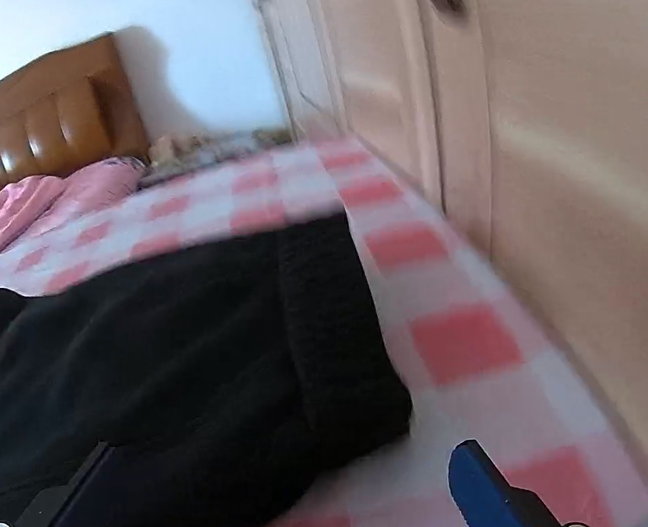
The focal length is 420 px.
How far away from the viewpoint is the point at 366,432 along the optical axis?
18.7 cm

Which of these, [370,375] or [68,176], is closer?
[370,375]

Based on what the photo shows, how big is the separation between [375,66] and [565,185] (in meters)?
0.305

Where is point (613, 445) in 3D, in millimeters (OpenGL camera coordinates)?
(151, -83, -162)

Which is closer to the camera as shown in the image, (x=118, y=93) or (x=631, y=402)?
(x=631, y=402)

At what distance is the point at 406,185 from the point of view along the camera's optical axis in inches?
17.40

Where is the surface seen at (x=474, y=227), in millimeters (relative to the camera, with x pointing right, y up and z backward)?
(118, 31, -315)

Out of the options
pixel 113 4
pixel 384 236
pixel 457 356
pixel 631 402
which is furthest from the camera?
pixel 113 4

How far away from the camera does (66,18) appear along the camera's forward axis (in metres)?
1.360

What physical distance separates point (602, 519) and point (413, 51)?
353mm

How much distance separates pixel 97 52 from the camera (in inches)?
55.56

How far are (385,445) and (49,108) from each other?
186.2 centimetres

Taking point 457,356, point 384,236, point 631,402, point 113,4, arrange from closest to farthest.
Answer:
point 631,402
point 457,356
point 384,236
point 113,4

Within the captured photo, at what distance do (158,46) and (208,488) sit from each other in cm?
184.5

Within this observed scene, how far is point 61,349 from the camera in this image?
0.276 meters

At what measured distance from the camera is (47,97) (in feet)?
4.611

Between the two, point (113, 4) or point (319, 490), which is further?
point (113, 4)

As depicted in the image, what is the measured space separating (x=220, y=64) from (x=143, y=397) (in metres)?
1.747

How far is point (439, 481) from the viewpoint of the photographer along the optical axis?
0.561 ft

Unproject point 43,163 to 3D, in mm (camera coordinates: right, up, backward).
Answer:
(-1167, 482, -1477)

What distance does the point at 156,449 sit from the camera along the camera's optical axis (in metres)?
0.180

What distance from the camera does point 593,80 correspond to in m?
0.146

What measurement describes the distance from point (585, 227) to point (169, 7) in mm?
1836
